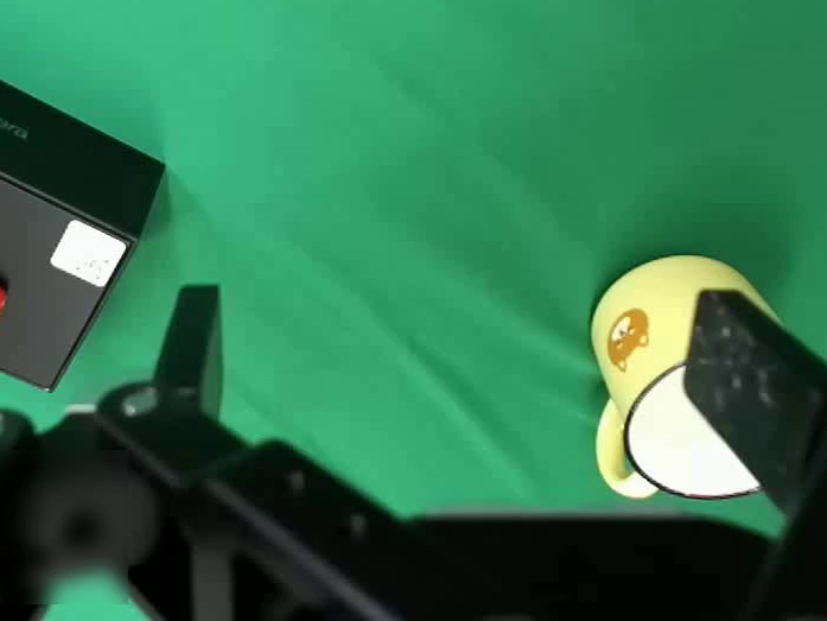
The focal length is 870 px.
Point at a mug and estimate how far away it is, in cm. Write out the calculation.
Pixel: (673, 303)
Opposite edges: (683, 255), (683, 494)
Size in pixels = 494 - 255 = 239 px
Physical size ≈ 11.7 cm
Distance from the camera = focal length · physical size / size in pixels = 870 · 11.7 / 239 = 42.6 cm
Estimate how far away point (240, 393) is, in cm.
51.8
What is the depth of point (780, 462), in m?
0.132
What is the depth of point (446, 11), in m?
0.396
